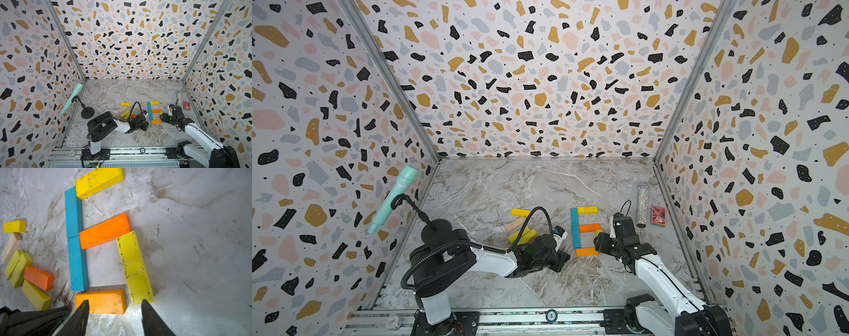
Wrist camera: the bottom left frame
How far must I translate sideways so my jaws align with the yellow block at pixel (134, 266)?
1.0 inches right
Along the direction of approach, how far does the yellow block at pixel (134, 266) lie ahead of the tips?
1.6 inches
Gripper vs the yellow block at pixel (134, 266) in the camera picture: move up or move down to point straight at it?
up
